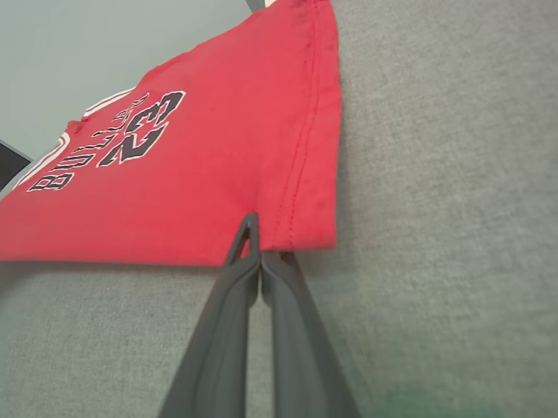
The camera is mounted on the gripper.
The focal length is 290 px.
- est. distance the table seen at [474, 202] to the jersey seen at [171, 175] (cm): 15.0
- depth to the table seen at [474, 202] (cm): 10.1
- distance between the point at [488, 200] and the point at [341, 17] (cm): 17.7
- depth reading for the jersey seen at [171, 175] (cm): 16.7
